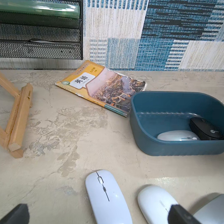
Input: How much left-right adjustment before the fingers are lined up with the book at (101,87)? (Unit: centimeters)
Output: Right by 0.4 cm.
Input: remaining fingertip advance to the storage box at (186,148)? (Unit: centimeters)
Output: 19.6 cm.
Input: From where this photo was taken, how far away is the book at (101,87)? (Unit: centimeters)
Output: 47.6 cm.
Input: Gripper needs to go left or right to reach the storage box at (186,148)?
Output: Right.
